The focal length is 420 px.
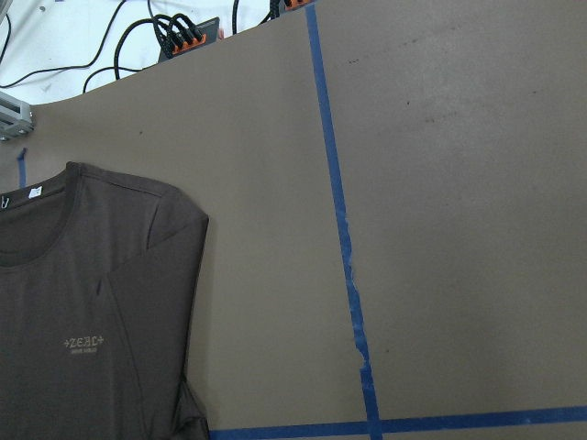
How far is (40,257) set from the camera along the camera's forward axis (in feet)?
1.644

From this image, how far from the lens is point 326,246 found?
0.383m

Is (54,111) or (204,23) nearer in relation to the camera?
(54,111)

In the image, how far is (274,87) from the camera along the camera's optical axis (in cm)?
43.2

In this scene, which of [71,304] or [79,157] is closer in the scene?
[71,304]

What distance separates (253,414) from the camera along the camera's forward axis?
377 millimetres

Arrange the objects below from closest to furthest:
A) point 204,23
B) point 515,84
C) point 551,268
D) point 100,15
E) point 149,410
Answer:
point 551,268 < point 515,84 < point 149,410 < point 204,23 < point 100,15

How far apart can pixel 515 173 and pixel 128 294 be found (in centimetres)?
38.3

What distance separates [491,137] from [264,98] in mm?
218

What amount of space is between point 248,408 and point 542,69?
0.383 m

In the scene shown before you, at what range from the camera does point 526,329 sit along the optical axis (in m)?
0.316

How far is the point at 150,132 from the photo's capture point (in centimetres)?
47.9

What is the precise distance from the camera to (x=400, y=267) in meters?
0.357

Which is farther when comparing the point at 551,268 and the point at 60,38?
the point at 60,38

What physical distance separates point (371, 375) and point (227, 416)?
0.454 feet

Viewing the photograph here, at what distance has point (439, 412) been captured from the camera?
327 mm

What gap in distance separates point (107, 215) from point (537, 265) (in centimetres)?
42.6

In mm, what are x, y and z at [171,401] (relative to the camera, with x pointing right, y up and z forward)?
(-117, -173, 401)

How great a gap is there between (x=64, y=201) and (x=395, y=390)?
0.419 metres

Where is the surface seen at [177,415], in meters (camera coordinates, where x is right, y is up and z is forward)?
(-0.110, -0.185, 0.397)

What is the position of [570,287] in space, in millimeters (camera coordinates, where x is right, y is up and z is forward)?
(203, -51, 312)

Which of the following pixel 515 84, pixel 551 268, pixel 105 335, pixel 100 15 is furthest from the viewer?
pixel 100 15

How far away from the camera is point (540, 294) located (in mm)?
318
